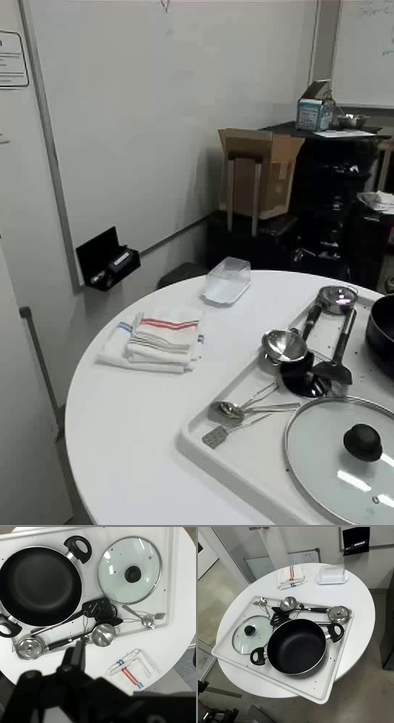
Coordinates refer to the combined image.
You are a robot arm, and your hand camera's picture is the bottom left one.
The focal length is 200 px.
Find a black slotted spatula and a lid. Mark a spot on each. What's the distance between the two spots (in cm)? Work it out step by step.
Black slotted spatula: pixel (97, 607), depth ≈ 75.9 cm
Lid: pixel (119, 585), depth ≈ 76.2 cm
Offset in the image plane ≈ 12.1 cm
Depth offset = 76.2 - 75.9 = 0.3 cm
Total distance = √(offset in the image plane² + depth offset²) = √(12.1² + 0.3²) = 12.1 cm
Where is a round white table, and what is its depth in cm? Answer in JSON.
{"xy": [190, 587], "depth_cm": 83.4}
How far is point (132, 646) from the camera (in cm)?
91.2
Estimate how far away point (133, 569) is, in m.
0.71
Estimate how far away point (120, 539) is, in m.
0.69
